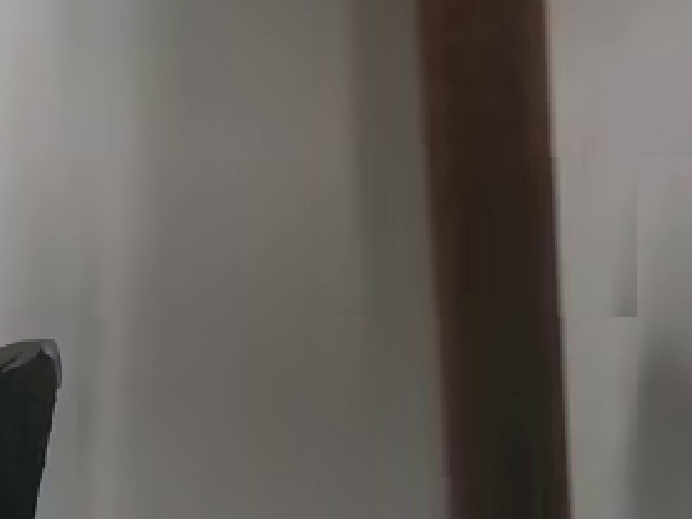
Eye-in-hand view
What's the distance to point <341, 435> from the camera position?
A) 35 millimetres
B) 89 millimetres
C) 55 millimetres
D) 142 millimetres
D
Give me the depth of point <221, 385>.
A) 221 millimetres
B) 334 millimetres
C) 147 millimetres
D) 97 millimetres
C
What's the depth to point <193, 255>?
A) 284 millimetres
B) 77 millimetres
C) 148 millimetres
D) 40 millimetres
C
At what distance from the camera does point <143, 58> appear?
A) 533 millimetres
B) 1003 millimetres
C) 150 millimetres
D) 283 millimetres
C
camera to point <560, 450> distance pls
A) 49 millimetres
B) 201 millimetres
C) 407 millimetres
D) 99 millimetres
D
